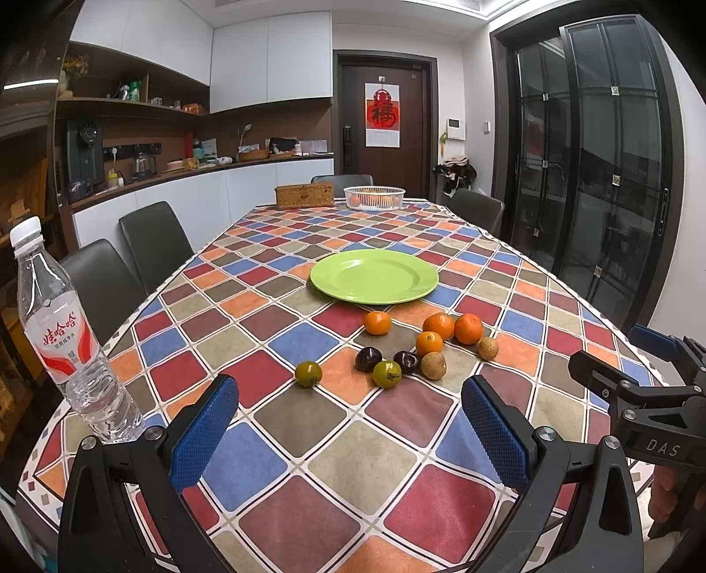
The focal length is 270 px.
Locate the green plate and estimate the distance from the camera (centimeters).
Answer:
(373,275), 49.0 centimeters

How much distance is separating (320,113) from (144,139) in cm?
147.0

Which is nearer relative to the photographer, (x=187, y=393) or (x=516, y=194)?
(x=187, y=393)

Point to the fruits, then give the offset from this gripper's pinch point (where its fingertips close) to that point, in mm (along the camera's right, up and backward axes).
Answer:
(407, 362), offset (60, -30, -140)

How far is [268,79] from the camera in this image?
153.1 cm

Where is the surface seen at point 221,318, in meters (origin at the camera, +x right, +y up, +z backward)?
(-0.195, -0.028, -0.380)

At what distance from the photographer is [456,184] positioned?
207.9cm

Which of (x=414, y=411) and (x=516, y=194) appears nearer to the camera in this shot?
(x=414, y=411)

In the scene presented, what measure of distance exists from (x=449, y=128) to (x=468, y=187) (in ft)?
2.037

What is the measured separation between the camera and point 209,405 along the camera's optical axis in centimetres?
8.3

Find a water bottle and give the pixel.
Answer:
(66, 340)

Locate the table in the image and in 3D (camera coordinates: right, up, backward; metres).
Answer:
(309,444), at (-0.035, -0.124, -0.207)

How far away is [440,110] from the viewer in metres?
1.980

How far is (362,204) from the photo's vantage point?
41.22 inches

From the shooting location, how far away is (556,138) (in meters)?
1.106

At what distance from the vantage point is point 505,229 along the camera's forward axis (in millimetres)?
1899

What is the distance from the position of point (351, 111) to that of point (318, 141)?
0.511 metres

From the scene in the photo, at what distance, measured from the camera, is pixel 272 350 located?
319 mm

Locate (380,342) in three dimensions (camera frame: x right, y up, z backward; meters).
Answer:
(0.037, -0.053, -0.330)

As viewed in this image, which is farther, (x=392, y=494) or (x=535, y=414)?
(x=535, y=414)

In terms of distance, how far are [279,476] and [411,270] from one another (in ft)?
1.342
